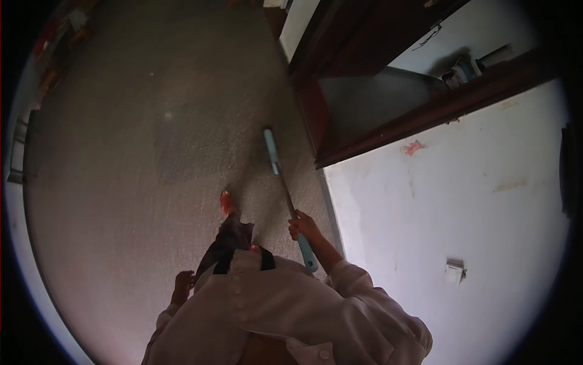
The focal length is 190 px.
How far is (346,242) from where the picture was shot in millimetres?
1264

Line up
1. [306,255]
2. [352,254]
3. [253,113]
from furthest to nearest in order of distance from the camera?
[253,113] → [352,254] → [306,255]

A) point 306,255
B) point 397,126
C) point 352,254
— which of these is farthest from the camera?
point 352,254

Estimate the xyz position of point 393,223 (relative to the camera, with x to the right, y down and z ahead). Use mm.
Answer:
(492, 246, 768)

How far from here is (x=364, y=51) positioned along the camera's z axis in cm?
128.5

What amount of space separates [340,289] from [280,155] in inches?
43.00

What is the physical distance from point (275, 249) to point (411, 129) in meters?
1.152

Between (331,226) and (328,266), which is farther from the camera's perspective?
(331,226)

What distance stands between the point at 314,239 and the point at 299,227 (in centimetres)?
5.7

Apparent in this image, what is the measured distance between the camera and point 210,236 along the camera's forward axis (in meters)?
1.178

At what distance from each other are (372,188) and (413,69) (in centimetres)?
183.9

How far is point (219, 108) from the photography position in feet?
4.423

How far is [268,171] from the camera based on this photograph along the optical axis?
1.330 m

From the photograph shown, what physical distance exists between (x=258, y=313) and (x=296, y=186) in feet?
3.981

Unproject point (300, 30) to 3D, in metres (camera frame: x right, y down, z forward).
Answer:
(0.075, -1.025, 1.076)

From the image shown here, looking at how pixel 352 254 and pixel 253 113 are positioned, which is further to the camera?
pixel 253 113

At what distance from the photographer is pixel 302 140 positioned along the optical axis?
4.717 feet

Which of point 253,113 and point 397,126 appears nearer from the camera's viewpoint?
point 397,126

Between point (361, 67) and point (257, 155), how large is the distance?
52.80 inches

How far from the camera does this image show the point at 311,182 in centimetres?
141.4

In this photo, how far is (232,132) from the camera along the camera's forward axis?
4.318 ft

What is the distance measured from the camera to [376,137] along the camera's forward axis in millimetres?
772

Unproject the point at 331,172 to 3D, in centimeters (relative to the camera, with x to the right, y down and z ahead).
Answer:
(28.6, 0.9, 128.6)
